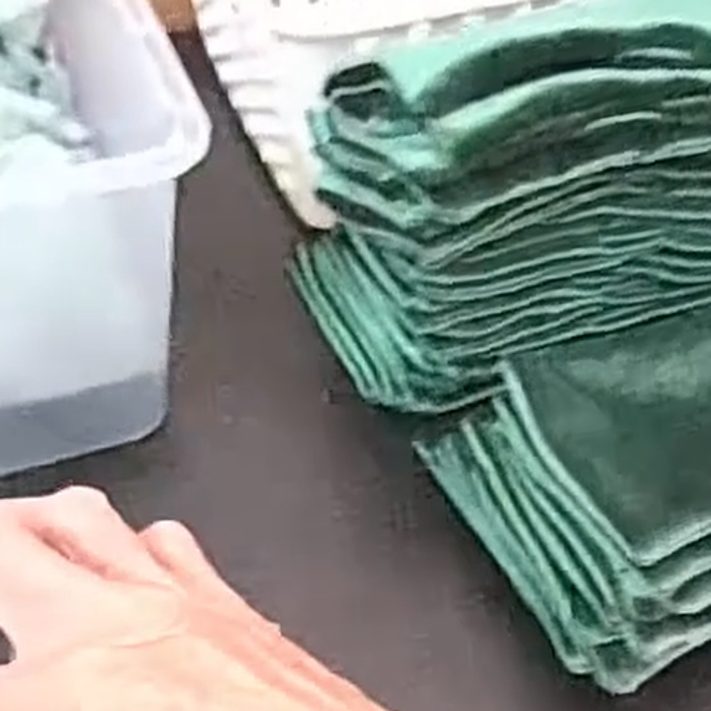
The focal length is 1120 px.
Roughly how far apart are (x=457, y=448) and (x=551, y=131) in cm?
11.5

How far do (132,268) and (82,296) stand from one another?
21 mm

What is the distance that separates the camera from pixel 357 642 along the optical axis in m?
0.618

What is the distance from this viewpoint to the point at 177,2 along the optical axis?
1.988ft

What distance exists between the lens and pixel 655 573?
1.059 feet

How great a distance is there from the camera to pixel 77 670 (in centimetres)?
23.6

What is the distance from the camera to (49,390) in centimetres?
41.3

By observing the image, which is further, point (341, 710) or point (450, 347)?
point (450, 347)

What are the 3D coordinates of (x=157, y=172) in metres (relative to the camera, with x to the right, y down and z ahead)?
(-0.057, -0.052, 0.340)

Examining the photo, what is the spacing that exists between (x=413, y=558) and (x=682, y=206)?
26.8cm

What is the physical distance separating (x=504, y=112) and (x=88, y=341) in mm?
169

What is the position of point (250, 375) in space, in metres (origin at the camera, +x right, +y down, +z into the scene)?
(-0.057, 0.012, 0.620)

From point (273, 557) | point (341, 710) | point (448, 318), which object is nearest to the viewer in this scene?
point (341, 710)

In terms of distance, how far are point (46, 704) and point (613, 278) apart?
282 millimetres

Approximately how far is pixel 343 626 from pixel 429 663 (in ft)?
0.173

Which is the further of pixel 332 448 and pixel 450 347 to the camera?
pixel 332 448

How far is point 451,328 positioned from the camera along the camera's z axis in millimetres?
424

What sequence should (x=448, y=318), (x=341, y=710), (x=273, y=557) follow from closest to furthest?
1. (x=341, y=710)
2. (x=448, y=318)
3. (x=273, y=557)

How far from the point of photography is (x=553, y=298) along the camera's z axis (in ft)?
1.432

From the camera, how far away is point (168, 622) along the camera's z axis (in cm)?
25.6

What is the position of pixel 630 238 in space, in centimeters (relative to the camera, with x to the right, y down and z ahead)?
(10.5, -4.4, 43.1)

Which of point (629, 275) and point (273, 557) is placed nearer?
point (629, 275)

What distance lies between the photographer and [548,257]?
16.77 inches
